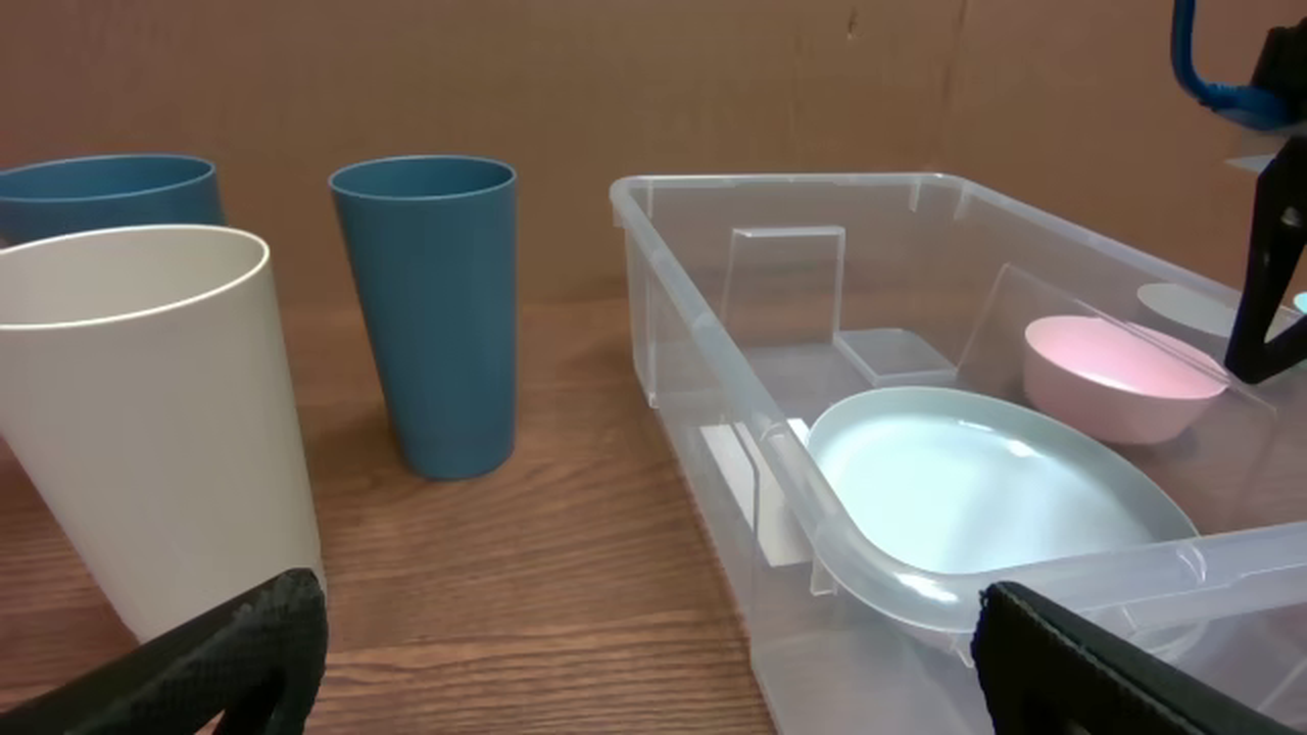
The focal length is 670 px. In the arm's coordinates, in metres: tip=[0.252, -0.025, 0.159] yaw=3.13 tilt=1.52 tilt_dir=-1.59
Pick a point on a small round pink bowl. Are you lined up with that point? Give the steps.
Small round pink bowl: at (1109, 384)
Spot straight below the gripper: below the image
Offset right in the image ≈ 0.258 m
Offset up in the image ≈ 0.249 m
Image right, in the arm's axes = (cos(yaw), sin(yaw)) = (cos(3.13), sin(3.13)) = (-1.000, 0.012)
Image up, in the arm's axes = (-sin(yaw), cos(yaw)) = (-0.012, -1.000)
Move = offset right × image right + offset up × image up = 0.258 × (-1.000, 0.012) + 0.249 × (-0.012, -1.000) = (-0.261, -0.246) m
Goal = tip + move = (0.252, -0.025) + (-0.261, -0.246) = (-0.009, -0.271) m
Distance to move = √((-0.261)² + (-0.246)²) = 0.359 m
Lined up (within 0.02 m)? 0.359 ≥ 0.02, so no
